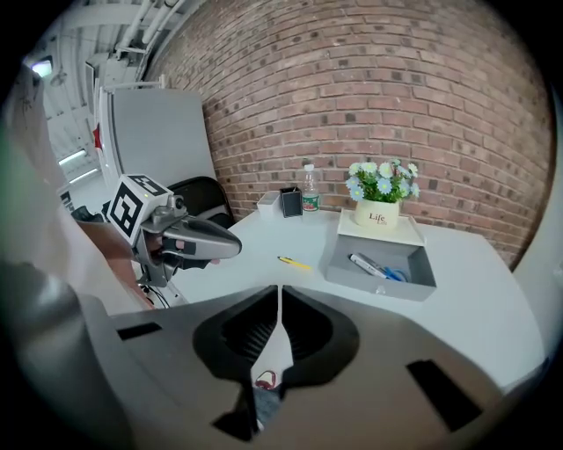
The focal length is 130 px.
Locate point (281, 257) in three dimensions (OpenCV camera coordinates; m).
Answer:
(-0.005, 0.098, 0.377)

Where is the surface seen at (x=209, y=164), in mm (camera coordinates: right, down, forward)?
(-453, -365, 728)

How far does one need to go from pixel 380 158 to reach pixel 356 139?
0.122 metres

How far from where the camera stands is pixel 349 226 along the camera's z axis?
1.171 ft

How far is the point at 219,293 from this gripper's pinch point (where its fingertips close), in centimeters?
26.8

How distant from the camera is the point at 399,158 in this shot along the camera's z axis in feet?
1.271

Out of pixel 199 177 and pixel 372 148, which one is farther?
pixel 199 177

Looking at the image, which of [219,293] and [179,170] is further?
[179,170]

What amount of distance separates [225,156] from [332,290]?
90.7 cm

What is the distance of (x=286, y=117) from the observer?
50.7 cm

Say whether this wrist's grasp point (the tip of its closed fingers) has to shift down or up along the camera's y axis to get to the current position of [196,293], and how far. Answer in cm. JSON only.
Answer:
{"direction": "down", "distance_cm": 13.3}

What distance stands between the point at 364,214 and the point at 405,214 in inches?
13.96

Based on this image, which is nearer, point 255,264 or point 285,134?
point 255,264

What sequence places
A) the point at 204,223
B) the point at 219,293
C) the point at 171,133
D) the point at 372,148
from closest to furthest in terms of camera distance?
1. the point at 204,223
2. the point at 219,293
3. the point at 372,148
4. the point at 171,133

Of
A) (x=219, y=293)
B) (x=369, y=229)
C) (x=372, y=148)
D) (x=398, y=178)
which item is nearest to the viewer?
(x=398, y=178)

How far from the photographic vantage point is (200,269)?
37.0 centimetres

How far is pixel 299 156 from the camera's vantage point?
577 millimetres

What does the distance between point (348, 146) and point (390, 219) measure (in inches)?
13.68

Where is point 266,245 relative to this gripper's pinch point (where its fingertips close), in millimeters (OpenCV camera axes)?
(-50, 24, 342)

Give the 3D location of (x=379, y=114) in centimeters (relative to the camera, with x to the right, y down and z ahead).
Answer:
(36.3, -40.8, 34.6)

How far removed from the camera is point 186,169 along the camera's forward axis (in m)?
0.604

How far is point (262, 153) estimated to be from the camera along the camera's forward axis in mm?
651

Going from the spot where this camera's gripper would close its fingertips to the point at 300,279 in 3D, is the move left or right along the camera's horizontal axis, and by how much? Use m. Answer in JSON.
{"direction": "right", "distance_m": 0.051}

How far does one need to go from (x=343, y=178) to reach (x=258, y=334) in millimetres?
607

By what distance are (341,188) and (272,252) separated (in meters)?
0.418

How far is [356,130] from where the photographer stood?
1.370 feet

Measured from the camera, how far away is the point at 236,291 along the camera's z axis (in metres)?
0.296
